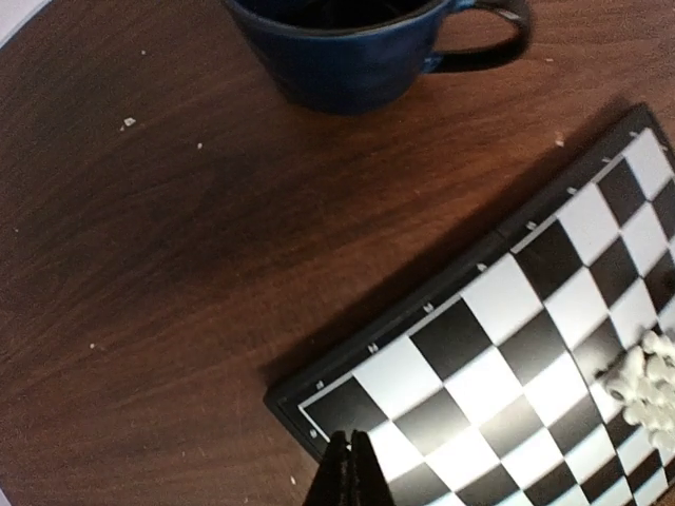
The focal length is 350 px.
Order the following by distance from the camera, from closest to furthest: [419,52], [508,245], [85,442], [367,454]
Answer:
1. [367,454]
2. [419,52]
3. [508,245]
4. [85,442]

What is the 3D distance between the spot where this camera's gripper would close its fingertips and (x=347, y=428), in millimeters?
81

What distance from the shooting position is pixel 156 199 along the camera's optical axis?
18.0 cm

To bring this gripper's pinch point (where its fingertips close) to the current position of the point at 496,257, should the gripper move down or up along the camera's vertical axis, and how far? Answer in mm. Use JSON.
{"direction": "up", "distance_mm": 56}

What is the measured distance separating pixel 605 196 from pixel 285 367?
19.9cm

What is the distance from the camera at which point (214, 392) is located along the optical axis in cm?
18.6

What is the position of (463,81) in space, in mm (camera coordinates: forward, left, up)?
(172, -64, 100)

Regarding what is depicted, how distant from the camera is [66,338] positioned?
18.8 centimetres

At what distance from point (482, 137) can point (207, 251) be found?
0.160m

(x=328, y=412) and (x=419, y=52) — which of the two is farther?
(x=328, y=412)

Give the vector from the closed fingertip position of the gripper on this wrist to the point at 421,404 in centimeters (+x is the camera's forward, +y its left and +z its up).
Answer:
(7.3, -3.6, -1.8)

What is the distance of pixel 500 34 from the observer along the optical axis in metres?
0.169

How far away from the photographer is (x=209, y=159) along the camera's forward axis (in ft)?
0.584

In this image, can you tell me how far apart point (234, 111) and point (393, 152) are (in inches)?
3.52

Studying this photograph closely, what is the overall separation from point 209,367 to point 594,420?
0.231 m

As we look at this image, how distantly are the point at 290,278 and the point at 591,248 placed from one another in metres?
0.161

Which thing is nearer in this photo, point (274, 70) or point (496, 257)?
point (274, 70)

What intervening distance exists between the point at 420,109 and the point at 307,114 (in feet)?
0.196

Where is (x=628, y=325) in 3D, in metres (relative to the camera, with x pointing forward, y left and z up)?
(0.161, -0.164, -0.036)

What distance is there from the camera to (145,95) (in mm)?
177

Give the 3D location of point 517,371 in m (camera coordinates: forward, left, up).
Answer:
(0.164, -0.088, -0.056)

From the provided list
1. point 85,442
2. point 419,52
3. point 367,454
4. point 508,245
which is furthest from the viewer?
point 85,442

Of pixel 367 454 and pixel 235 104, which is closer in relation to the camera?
pixel 367 454

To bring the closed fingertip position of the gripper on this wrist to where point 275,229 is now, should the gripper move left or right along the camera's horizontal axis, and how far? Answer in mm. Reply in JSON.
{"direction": "left", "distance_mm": 37}

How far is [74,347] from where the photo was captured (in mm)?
188

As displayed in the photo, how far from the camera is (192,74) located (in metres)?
0.175

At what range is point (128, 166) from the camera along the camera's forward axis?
179 millimetres
